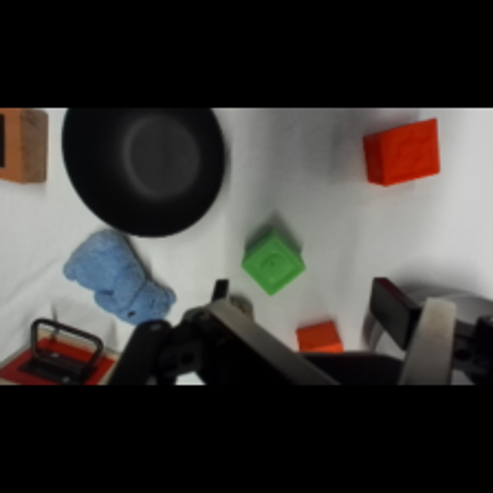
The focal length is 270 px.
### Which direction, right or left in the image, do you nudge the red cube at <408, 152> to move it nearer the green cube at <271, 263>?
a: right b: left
b

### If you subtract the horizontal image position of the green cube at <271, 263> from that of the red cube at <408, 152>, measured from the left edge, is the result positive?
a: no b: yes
b

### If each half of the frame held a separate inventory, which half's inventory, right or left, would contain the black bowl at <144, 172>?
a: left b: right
a

